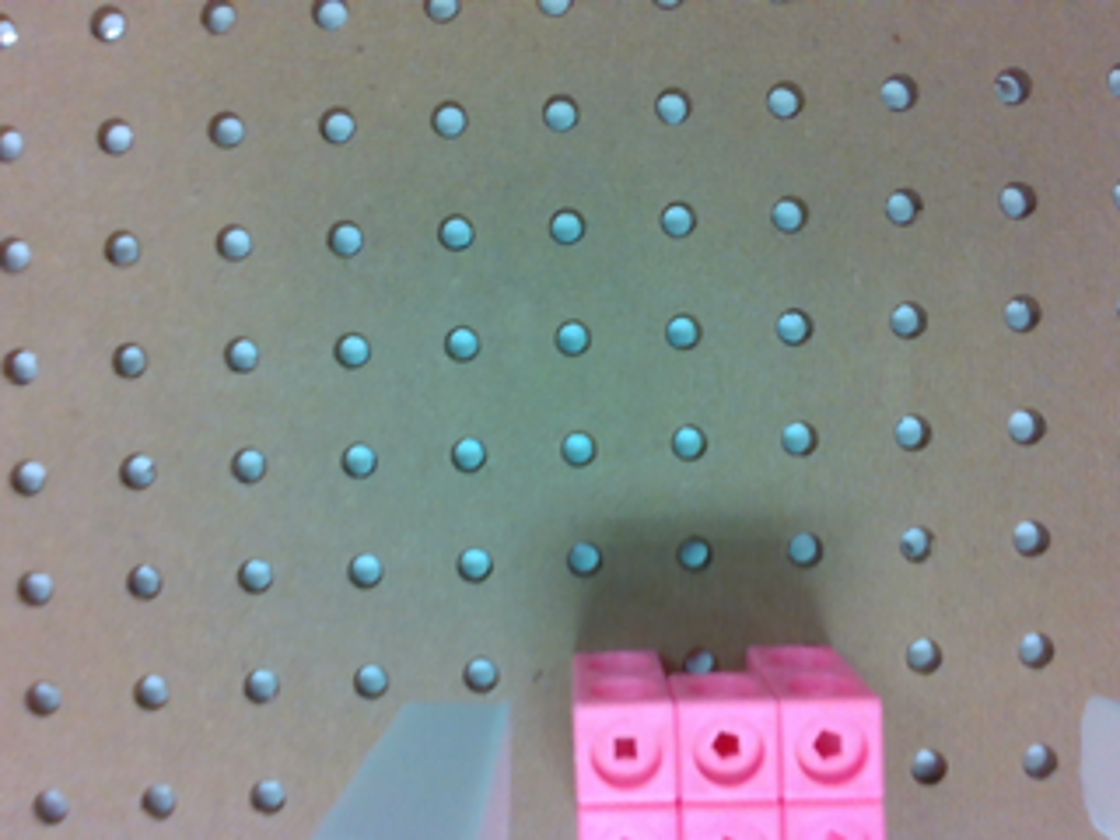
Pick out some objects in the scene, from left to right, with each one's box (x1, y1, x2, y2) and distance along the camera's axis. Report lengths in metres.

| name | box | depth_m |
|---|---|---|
| pink plastic block | [574, 651, 676, 805] | 0.206 |
| pink plastic block | [668, 672, 780, 805] | 0.208 |
| pink plastic block | [749, 648, 886, 802] | 0.208 |

